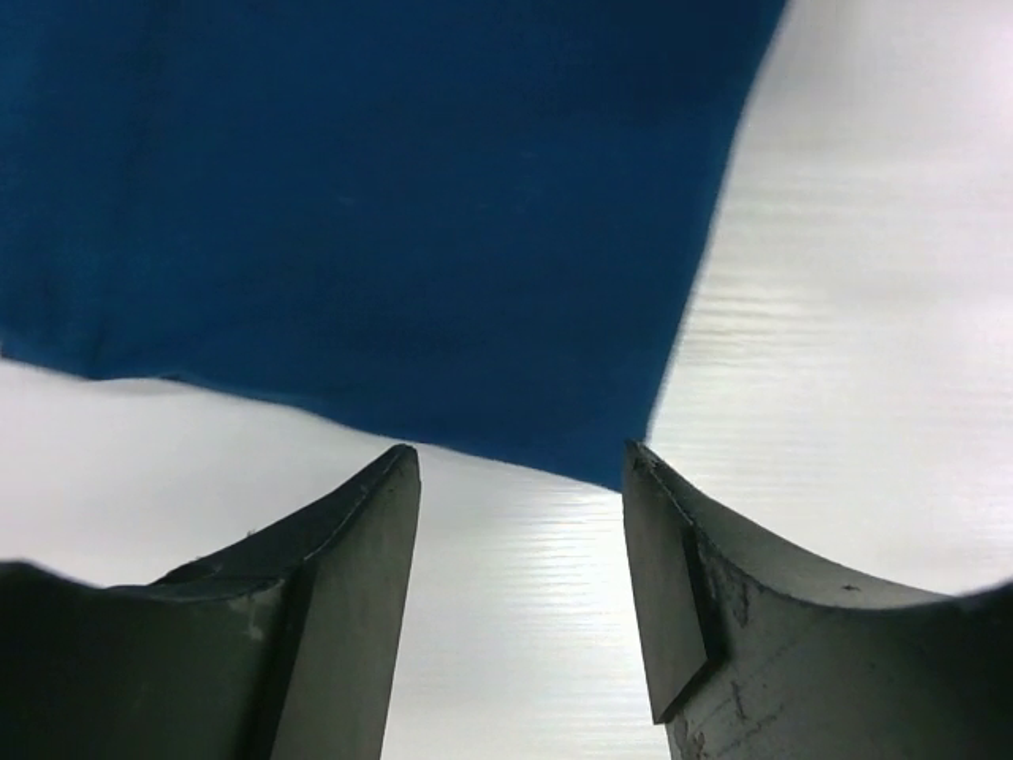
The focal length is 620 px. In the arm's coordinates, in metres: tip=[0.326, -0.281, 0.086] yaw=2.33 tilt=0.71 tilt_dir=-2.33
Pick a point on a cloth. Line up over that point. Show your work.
Cloth: pixel (405, 220)
Spot straight below the gripper: (530, 404)
Error right in the image ≈ -0.041 m
Error up in the image ≈ 0.063 m
Image right, in the arm's axes = (cos(yaw), sin(yaw)) = (cos(2.33), sin(2.33)) = (-0.688, 0.725)
Image up, in the arm's axes = (-sin(yaw), cos(yaw)) = (-0.725, -0.688)
Move = error right × image right + error up × image up = -0.041 × (-0.688, 0.725) + 0.063 × (-0.725, -0.688) = (-0.017, -0.073) m
Goal = tip + move = (0.326, -0.281) + (-0.017, -0.073) = (0.309, -0.354) m
Distance to move = √((-0.017)² + (-0.073)²) = 0.075 m
Lined up before moving (within 0.02 m)? 0.075 ≥ 0.02, so no
